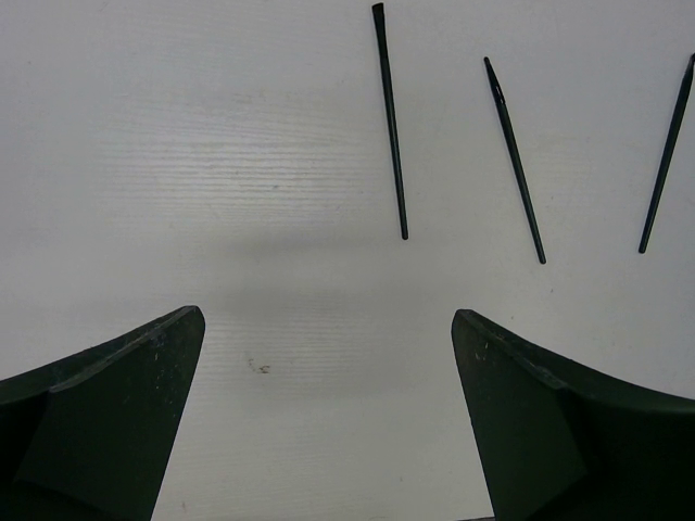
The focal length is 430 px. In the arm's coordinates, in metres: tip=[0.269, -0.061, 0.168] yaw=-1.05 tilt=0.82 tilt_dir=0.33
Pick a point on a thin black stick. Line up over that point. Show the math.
Thin black stick: pixel (380, 26)
Spot straight below the gripper: (292, 273)
Offset right in the image ≈ 0.060 m
Offset up in the image ≈ 0.169 m
Image right, in the arm's axes = (cos(yaw), sin(yaw)) = (cos(-1.05), sin(-1.05)) = (0.498, -0.867)
Image up, in the arm's axes = (-sin(yaw), cos(yaw)) = (0.867, 0.498)
Move = offset right × image right + offset up × image up = 0.060 × (0.498, -0.867) + 0.169 × (0.867, 0.498) = (0.176, 0.032) m
Target = tip + move = (0.269, -0.061) + (0.176, 0.032) = (0.445, -0.029) m
Length of the move = √(0.176² + 0.032²) = 0.179 m
Lined up to begin with (within 0.02 m)? 0.179 ≥ 0.02, so no
